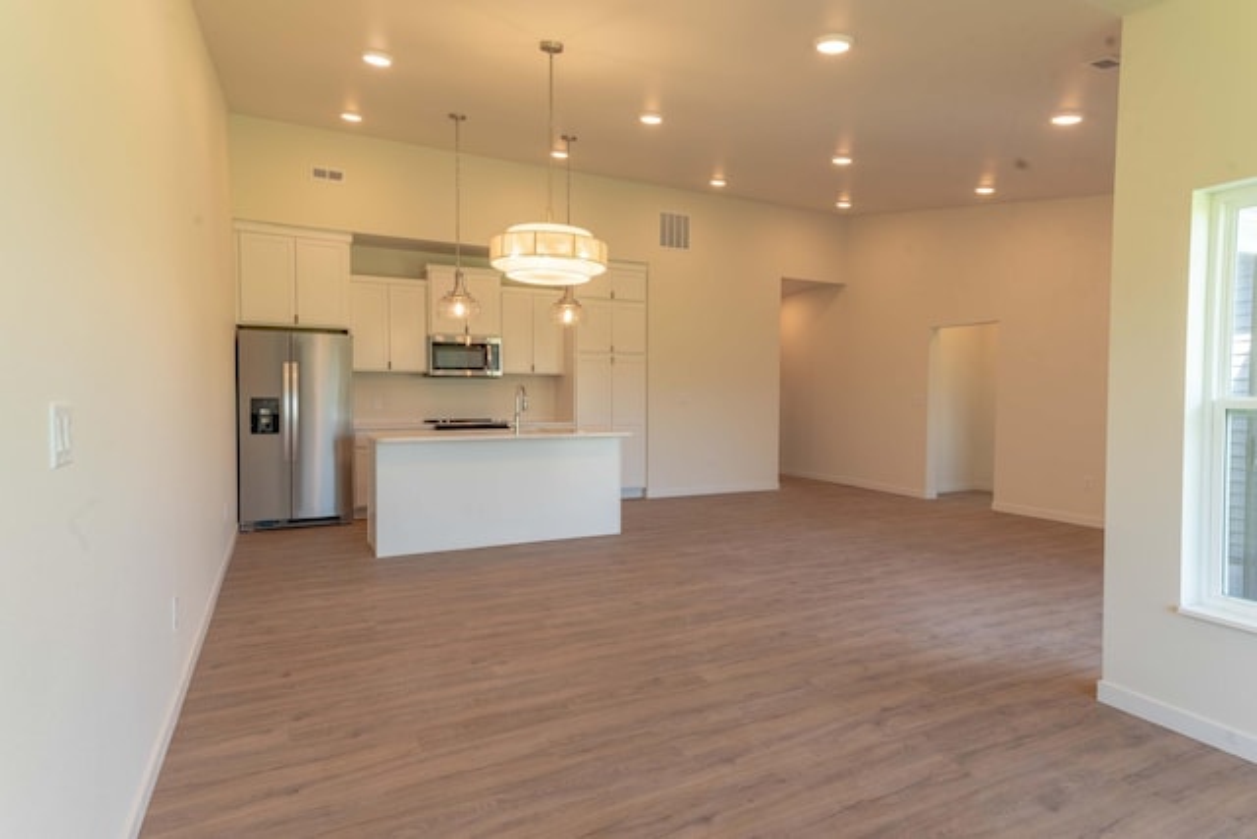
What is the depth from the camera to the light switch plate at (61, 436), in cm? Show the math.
Opposite edges: (59, 403), (61, 467)
Actual size across the line of sight ≈ 13.9 cm
Apparent size = √((61 - 59)² + (467 - 403)²) = 64 px
Focal length ≈ 710 px
Depth = focal length · actual size / apparent size = 710 · 13.9 / 64 = 154.2 cm
